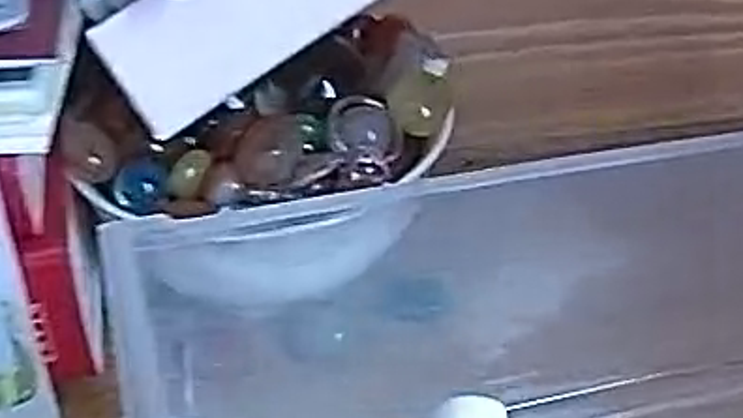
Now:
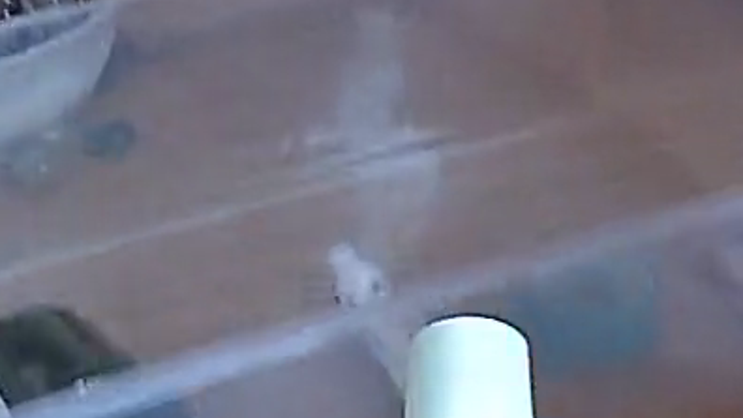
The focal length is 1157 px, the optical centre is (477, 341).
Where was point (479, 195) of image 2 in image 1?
out of view
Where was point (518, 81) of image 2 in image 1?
out of view
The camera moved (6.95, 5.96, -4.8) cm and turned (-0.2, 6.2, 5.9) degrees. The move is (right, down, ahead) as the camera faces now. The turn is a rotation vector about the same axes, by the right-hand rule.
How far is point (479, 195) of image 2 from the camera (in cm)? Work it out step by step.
Same point in image 1: out of view, so can't triangulate
Depth by eye ≈ 35.8 cm
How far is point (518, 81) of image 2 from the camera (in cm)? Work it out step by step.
Same point in image 1: out of view, so can't triangulate
Depth by eye ≈ 38.7 cm
